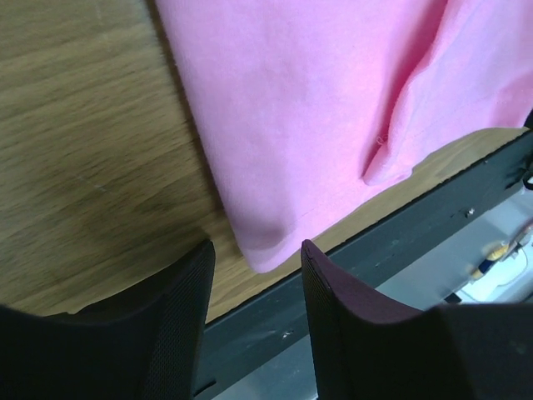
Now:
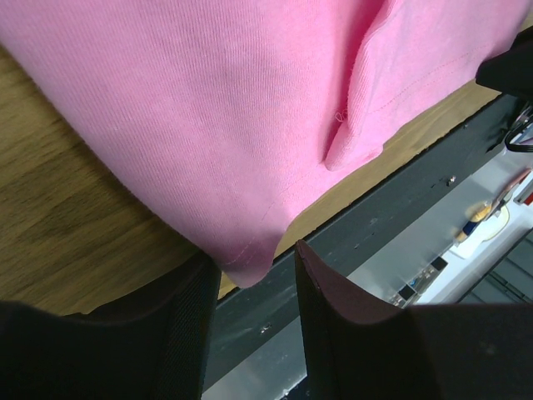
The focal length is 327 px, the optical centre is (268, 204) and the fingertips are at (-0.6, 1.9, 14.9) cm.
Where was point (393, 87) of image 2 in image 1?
[425, 120]
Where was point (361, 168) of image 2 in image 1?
[391, 188]
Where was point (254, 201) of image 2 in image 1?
[300, 201]
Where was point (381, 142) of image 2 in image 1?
[411, 166]
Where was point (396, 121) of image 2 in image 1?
[425, 148]
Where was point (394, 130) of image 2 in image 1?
[423, 156]
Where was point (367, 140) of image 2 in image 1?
[401, 162]
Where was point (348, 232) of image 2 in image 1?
[372, 249]
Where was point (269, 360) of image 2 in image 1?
[282, 372]
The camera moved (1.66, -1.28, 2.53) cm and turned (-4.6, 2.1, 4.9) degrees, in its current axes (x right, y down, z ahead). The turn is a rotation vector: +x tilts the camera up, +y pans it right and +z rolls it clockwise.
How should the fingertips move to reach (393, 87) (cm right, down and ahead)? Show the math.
Match in image 1: (425, 120)
Lens distortion: small, but the point shifts too little to triangulate reliably
Depth ≈ 13.7 cm
Right of the camera = (x - centre x) * depth / focal length = (393 - 268) * 13.7 / 327 = 5.2 cm
Down from the camera = (y - centre y) * depth / focal length = (87 - 204) * 13.7 / 327 = -4.9 cm
From the fingertips = (right, down, depth) - fingertips = (5.2, -4.9, 13.7) - (-0.6, 1.9, 14.9) = (5.8, -6.8, -1.2) cm
If I closed now, would that point be between the fingertips? no
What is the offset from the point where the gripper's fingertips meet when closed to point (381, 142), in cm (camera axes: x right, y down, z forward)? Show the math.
Match in image 1: (411, 166)
Lens distortion: small
Corrected for the turn = (411, 166) rotated by (4.6, -2.1, -4.9) degrees = (394, 128)
Parallax in y = 128 - 142 = -14 px
Pixels from centre = 128 - 204 = -76 px
Depth = (focal length * move down - pixels from centre * move ahead) / parallax = (327 * (-1.28) - (-76) * 2.53) / (-14) = (-418.56 - (-192.28)) / (-14) = -226.28 / (-14) = 16.2 cm
Right of the camera = (x - centre x) * depth / focal length = (381 - 268) * 16.2 / 327 = 5.6 cm
Down from the camera = (y - centre y) * depth / focal length = (142 - 204) * 16.2 / 327 = -3.1 cm
From the fingertips = (right, down, depth) - fingertips = (5.6, -3.1, 16.2) - (-0.6, 1.9, 14.9) = (6.2, -5.0, 1.3) cm
If I closed now, would that point be between the fingertips? no
